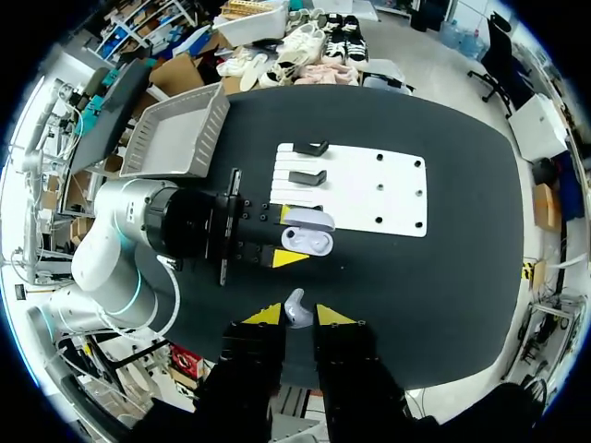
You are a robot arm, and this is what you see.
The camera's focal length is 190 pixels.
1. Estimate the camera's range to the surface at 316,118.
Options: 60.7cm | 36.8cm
36.8cm
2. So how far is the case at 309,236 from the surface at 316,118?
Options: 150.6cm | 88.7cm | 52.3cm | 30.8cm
30.8cm
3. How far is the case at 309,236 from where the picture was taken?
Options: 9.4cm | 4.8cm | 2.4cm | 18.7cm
18.7cm
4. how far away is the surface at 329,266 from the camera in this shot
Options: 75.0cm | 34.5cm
34.5cm
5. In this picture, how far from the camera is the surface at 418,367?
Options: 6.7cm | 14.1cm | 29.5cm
29.5cm
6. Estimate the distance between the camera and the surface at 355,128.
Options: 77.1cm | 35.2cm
35.2cm
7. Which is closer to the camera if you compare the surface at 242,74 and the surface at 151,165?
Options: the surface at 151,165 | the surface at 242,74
the surface at 151,165
